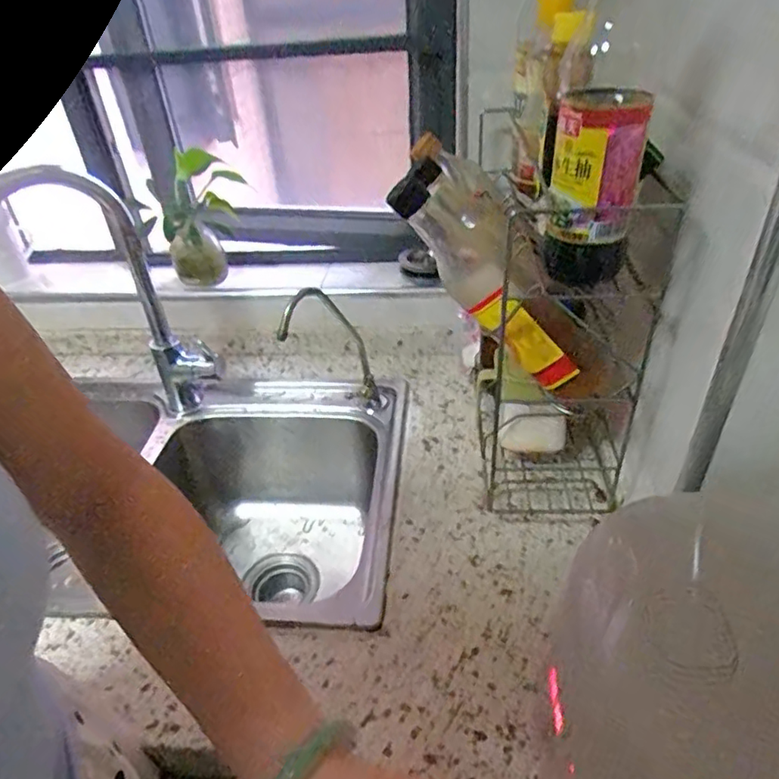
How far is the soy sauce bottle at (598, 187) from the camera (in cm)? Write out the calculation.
Edge pixels: (609, 88), (579, 288)
Actual size ≈ 15.0 cm
Apparent size = √((609 − 579)² + (288 − 88)²) = 202 px
Focal length ≈ 580 px
Distance = focal length × actual size ÷ apparent size = 580 × 15.0 ÷ 202 = 43.1 cm
